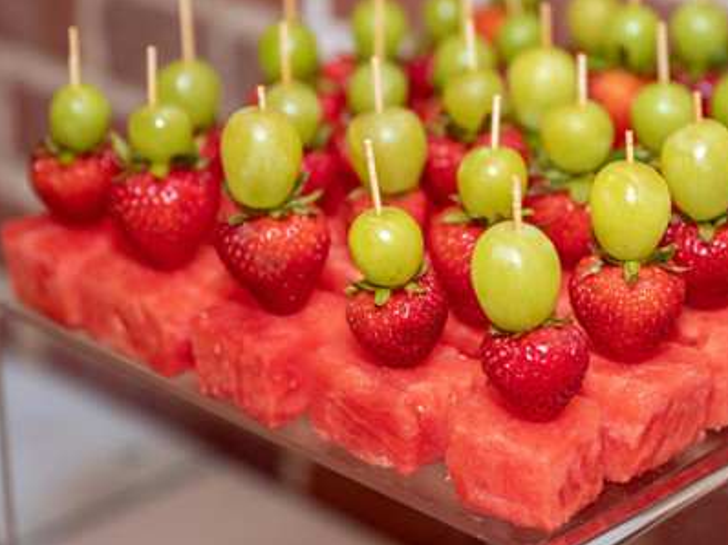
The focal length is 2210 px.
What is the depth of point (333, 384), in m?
0.651
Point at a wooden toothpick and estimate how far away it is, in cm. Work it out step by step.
Pixel: (372, 174)
Endpoints: (366, 139), (379, 214)
Size in pixels = √((379 − 366)² + (214 − 139)²) = 76 px
True size ≈ 2.2 cm
Depth = focal length × true size / size in pixels = 2210 × 2.2 / 76 = 64.0 cm
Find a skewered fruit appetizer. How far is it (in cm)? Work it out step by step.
Pixel: (628, 264)
Endpoints: (626, 361), (630, 132)
Size in pixels = √((630 − 626)² + (361 − 132)²) = 229 px
True size ≈ 6.6 cm
Depth = focal length × true size / size in pixels = 2210 × 6.6 / 229 = 63.7 cm
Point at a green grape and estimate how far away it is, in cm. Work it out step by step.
Pixel: (516, 277)
Endpoints: (507, 222), (524, 331)
Size in pixels = √((524 − 507)² + (331 − 222)²) = 110 px
True size ≈ 3.1 cm
Depth = focal length × true size / size in pixels = 2210 × 3.1 / 110 = 62.3 cm
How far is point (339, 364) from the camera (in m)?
0.653
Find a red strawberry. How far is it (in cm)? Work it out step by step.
Pixel: (456, 262)
Endpoints: (447, 209), (469, 324)
Size in pixels = √((469 − 447)² + (324 − 209)²) = 117 px
True size ≈ 3.6 cm
Depth = focal length × true size / size in pixels = 2210 × 3.6 / 117 = 68.0 cm
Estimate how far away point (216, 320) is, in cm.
68.4
